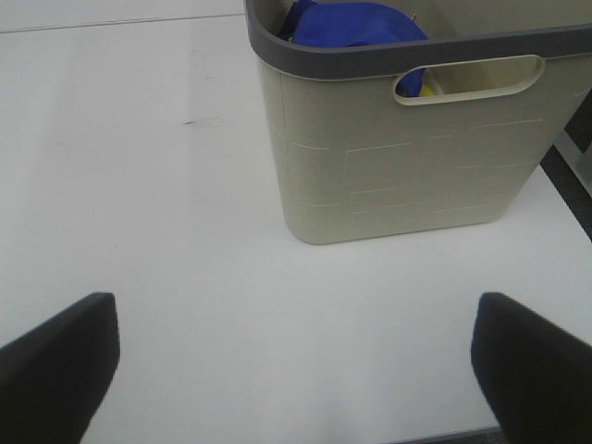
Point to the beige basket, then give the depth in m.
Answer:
[407,158], 0.348 m

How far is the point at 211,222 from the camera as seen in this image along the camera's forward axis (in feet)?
1.495

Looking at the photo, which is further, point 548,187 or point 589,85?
point 548,187

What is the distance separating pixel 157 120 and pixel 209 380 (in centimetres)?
31.9

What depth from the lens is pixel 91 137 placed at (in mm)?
532

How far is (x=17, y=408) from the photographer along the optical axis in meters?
0.077

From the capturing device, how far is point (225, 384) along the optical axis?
0.357 meters

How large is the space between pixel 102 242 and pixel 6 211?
0.359 feet

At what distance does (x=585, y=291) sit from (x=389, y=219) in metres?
0.180

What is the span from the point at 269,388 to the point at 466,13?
430 millimetres

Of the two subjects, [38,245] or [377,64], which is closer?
[377,64]

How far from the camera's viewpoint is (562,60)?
0.290 m

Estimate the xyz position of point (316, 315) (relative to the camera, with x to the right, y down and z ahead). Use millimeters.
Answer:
(18, 93, 392)

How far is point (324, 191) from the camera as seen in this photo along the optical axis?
0.367 m

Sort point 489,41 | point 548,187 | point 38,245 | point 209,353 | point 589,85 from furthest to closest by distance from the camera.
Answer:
point 548,187
point 38,245
point 209,353
point 589,85
point 489,41

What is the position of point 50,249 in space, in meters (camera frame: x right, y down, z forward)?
(-0.229, 0.040, 0.435)

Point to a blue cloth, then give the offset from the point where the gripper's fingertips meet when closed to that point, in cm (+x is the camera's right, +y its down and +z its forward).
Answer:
[357, 23], offset (6.5, -22.5, 37.5)

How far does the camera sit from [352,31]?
0.485m

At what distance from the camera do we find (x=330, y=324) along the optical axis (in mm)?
388
